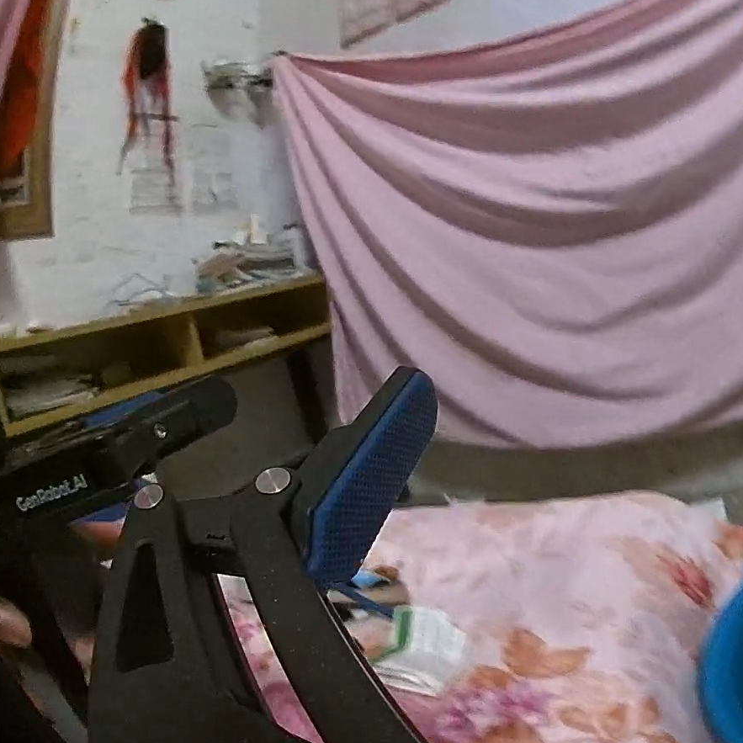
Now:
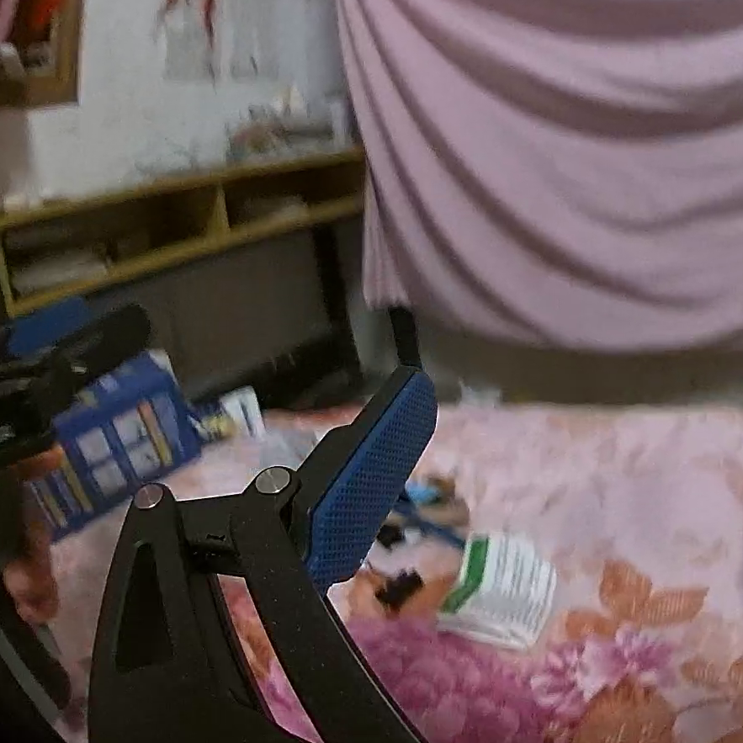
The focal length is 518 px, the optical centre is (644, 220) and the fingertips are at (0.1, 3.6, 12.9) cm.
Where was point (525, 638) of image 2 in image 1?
[436, 687]
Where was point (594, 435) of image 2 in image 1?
[514, 525]
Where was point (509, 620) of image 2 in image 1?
[425, 674]
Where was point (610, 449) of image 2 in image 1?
[526, 536]
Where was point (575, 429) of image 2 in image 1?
[498, 522]
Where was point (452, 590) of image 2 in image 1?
[384, 650]
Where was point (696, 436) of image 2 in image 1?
[604, 519]
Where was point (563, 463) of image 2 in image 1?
[487, 550]
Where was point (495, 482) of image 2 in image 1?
[432, 569]
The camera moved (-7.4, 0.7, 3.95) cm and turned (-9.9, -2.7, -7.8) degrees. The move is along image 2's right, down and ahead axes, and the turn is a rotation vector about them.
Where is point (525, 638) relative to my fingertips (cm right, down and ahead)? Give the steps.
Same point in image 1: (436, 687)
Lens distortion: too large to triangulate
Depth by eye ≈ 16.8 cm
Right of the camera ≈ -5.2 cm
Down from the camera ≈ 18.3 cm
From the fingertips = (right, down, depth) - fingertips = (-5.2, 18.3, 16.8) - (0.1, 3.6, 12.9) = (-5.3, 14.7, 3.9) cm
If I closed now, would that point be between the fingertips? no
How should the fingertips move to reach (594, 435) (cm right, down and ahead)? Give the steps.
Same point in image 1: (514, 525)
Lens distortion: too large to triangulate
Depth by eye ≈ 34.1 cm
Right of the camera ≈ -3.5 cm
Down from the camera ≈ 15.1 cm
From the fingertips = (right, down, depth) - fingertips = (-3.5, 15.1, 34.1) - (0.1, 3.6, 12.9) = (-3.6, 11.5, 21.2) cm
If I closed now, would that point be between the fingertips? no
